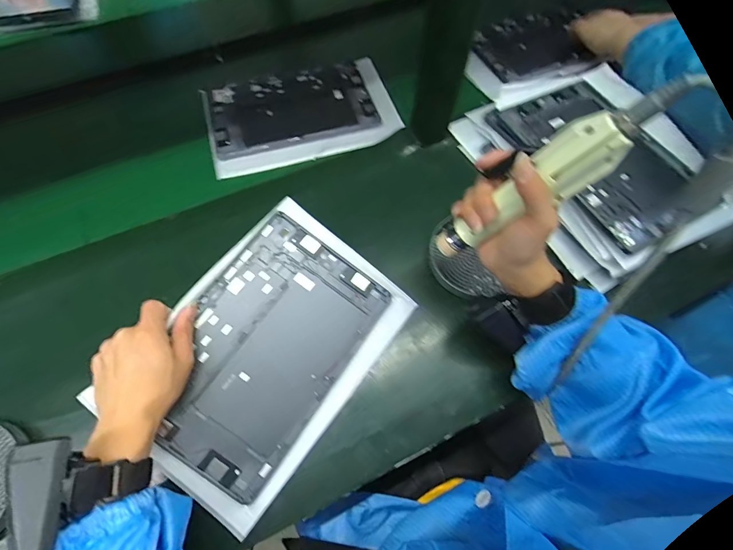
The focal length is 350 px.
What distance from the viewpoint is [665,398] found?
30.9 centimetres

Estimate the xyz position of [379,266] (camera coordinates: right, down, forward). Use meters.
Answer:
(0.019, -0.012, 0.501)

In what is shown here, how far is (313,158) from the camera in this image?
518 mm

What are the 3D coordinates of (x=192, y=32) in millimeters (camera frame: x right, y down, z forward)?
(-510, -708, 1016)

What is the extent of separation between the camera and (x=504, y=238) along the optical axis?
0.30 meters

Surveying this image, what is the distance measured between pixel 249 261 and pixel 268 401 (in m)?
0.15

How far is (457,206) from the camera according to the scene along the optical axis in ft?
1.06

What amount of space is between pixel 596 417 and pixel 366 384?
23.4 cm

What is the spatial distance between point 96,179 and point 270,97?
1.189 feet

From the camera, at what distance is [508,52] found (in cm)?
65.6

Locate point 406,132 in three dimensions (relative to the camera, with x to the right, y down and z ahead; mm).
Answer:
(62, -219, 535)

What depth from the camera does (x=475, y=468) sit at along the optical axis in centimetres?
49.3

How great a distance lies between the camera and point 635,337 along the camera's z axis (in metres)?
0.34

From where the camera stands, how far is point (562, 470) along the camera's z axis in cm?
38.1

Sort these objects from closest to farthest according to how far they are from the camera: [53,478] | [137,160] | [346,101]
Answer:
[53,478], [346,101], [137,160]

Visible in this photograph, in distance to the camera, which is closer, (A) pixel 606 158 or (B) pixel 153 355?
(A) pixel 606 158

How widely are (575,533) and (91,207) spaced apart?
2.757ft

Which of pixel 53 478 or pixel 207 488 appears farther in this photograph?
pixel 207 488

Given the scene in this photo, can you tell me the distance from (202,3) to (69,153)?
593 mm

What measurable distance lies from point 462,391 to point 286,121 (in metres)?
0.48

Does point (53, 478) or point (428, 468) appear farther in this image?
point (428, 468)

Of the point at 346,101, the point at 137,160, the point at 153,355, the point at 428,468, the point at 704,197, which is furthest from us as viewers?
the point at 137,160

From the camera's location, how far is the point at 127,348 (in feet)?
1.00
